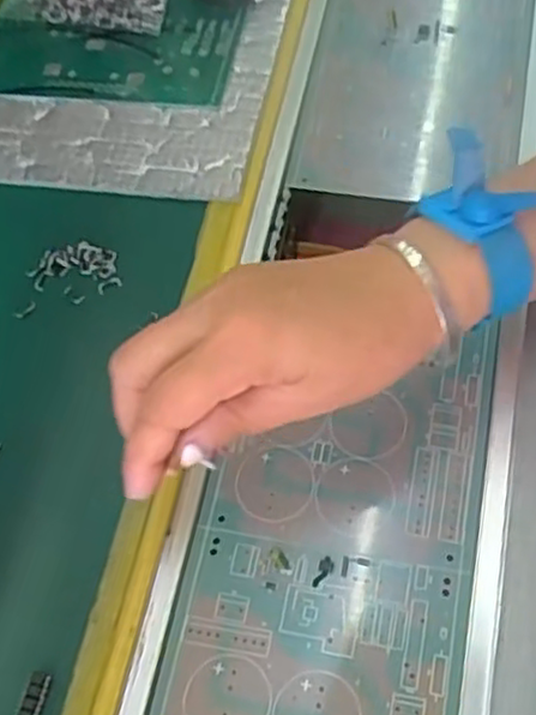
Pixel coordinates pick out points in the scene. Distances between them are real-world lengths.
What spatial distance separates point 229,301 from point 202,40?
0.827 ft

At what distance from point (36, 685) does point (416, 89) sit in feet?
1.189

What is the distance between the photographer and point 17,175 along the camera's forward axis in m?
0.447

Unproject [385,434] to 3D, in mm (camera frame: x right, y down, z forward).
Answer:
(56, 36, 368)

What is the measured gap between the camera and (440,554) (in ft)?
1.118

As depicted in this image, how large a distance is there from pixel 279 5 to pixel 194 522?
305 mm

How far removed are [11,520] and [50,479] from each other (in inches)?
0.95

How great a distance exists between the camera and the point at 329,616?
1.101 feet

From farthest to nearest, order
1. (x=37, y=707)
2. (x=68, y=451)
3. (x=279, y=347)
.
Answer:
(x=68, y=451) → (x=37, y=707) → (x=279, y=347)

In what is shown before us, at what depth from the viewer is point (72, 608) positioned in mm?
349

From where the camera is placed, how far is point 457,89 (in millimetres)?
455

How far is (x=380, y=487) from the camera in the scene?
0.358 m

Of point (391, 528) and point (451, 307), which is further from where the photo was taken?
point (391, 528)

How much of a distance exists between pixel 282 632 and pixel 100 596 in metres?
0.078

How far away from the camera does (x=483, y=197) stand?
0.969 feet

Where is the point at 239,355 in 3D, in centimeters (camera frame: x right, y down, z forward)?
(-0.9, -0.1, 26.8)

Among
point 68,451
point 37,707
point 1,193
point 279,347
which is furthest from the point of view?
point 1,193

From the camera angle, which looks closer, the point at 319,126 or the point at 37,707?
the point at 37,707

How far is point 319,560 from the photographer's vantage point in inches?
13.58

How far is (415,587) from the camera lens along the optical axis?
33.6 cm

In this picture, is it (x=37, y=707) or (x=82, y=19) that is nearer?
(x=37, y=707)

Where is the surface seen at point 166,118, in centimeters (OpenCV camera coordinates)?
(-5.5, -13.1, 44.5)

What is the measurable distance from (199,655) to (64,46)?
354 mm
